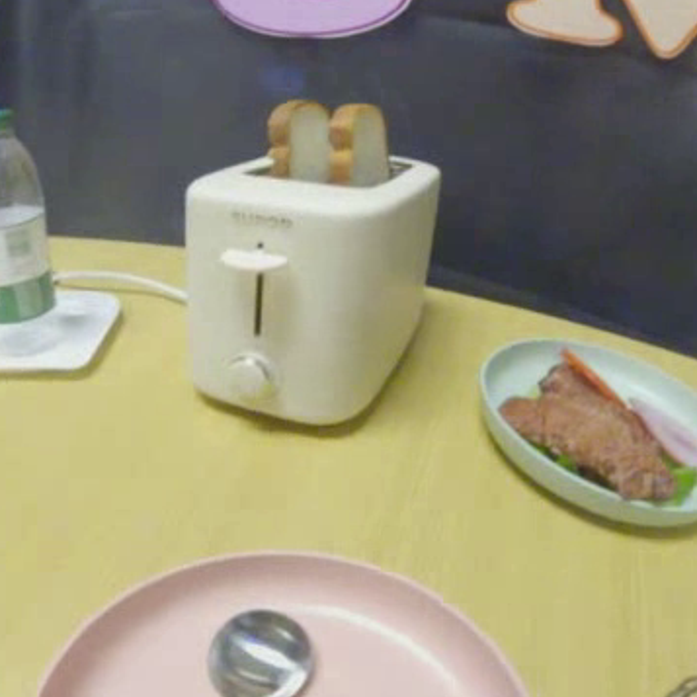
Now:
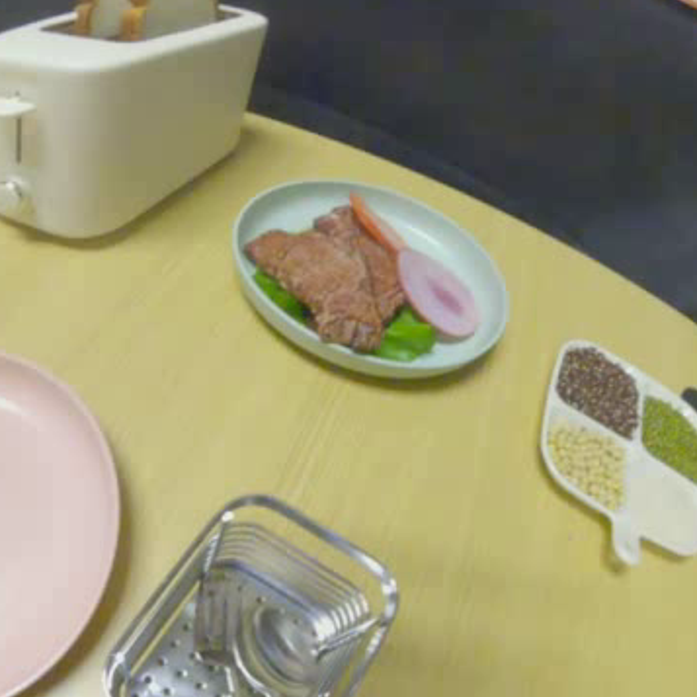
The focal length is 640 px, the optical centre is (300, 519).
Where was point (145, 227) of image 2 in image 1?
[381, 408]
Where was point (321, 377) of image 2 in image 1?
[615, 538]
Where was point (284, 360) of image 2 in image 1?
[576, 527]
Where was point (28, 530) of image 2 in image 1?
out of view
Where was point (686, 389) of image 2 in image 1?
out of view
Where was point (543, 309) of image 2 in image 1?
out of view
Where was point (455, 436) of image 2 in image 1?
out of view
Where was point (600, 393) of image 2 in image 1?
out of view
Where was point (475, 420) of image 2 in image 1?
out of view
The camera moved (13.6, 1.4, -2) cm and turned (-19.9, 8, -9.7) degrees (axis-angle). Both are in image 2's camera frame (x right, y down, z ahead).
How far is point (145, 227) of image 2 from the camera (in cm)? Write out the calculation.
In image 1: (381, 408)
Lens distortion: too large to triangulate
Depth by eye ≈ 40.8 cm
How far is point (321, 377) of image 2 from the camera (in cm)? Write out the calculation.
In image 1: (615, 538)
Lens distortion: too large to triangulate
Depth by eye ≈ 38.7 cm
